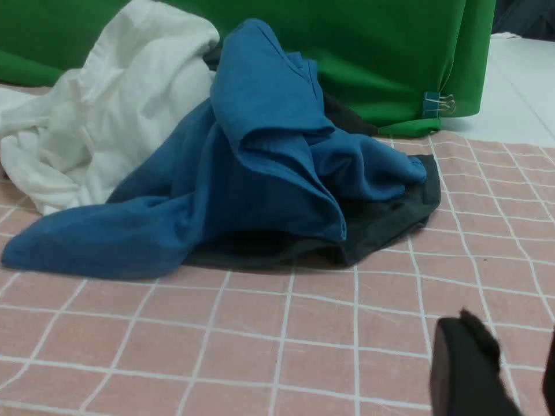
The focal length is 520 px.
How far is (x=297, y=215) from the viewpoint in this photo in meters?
0.405

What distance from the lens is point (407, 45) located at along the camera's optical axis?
2.045ft

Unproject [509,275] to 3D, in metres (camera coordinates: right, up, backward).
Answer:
(0.188, -0.055, -0.414)

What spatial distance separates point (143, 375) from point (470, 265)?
26.6cm

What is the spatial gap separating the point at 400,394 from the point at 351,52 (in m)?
0.452

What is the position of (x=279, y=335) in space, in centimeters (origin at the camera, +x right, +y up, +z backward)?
(0.1, -8.5, -34.7)

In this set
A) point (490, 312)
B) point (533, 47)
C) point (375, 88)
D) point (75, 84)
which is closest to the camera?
point (490, 312)

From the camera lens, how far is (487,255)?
0.437 metres

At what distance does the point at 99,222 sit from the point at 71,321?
0.243 ft

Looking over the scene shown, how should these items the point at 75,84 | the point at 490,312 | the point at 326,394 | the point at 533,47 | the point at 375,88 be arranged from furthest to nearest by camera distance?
1. the point at 533,47
2. the point at 375,88
3. the point at 75,84
4. the point at 490,312
5. the point at 326,394

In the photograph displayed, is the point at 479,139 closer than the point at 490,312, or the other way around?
the point at 490,312

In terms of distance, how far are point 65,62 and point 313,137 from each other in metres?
0.440

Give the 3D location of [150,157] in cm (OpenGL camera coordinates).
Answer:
(-10.1, 4.0, -42.8)

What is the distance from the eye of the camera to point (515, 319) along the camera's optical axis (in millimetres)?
370

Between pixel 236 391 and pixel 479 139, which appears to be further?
pixel 479 139

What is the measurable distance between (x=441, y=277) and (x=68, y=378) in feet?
0.889

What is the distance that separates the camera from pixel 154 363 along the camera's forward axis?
32.6 centimetres

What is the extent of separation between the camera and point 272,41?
459 mm

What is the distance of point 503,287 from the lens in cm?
40.0

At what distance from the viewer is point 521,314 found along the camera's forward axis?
14.71 inches

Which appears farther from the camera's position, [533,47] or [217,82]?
[533,47]

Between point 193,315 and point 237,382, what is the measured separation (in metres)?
0.066

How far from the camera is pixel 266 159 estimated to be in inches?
15.26
